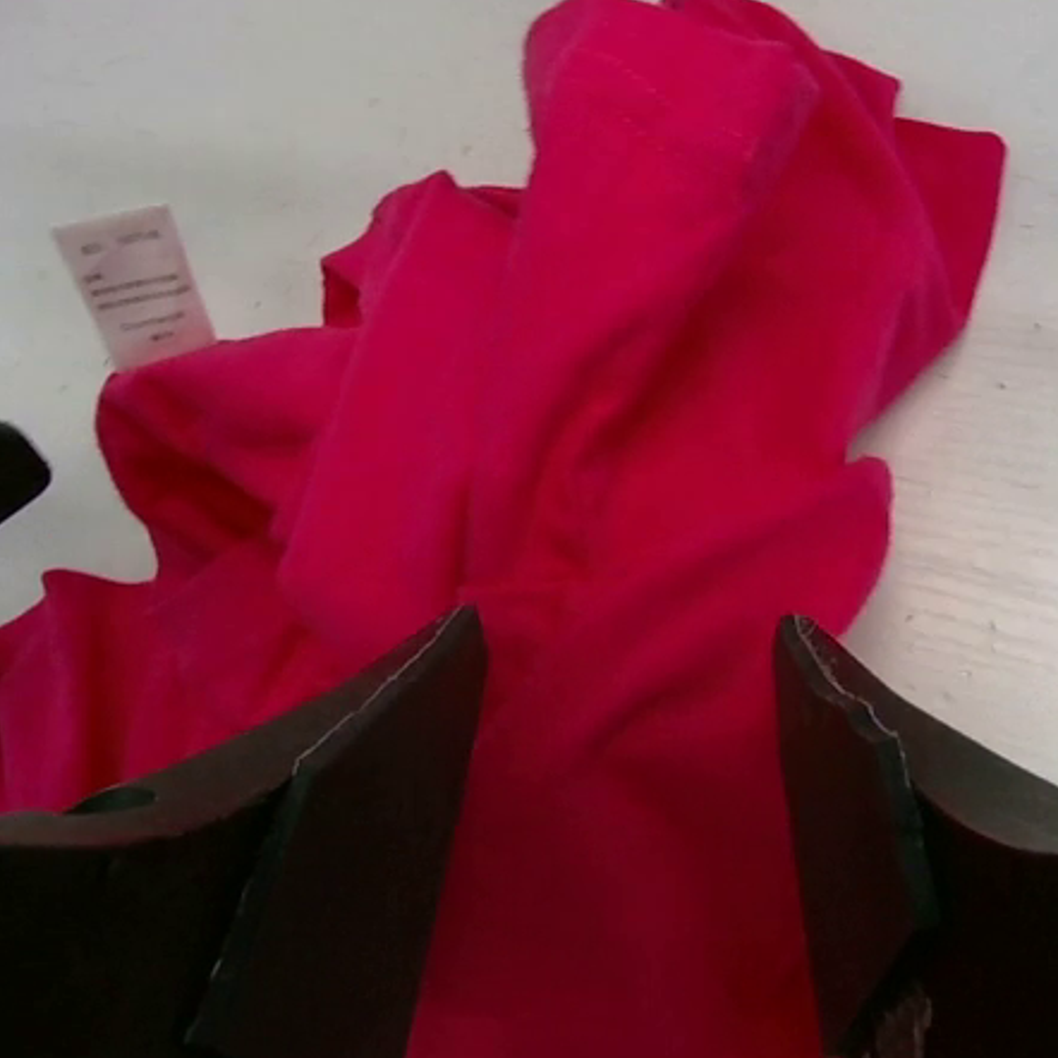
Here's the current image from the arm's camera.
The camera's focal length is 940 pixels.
The breadth of the small white label is about 0.9 inches.
In this image, the depth of the small white label is roughly 8.3 inches.
In the real world, the longest dimension of the small white label is about 1.4 inches.
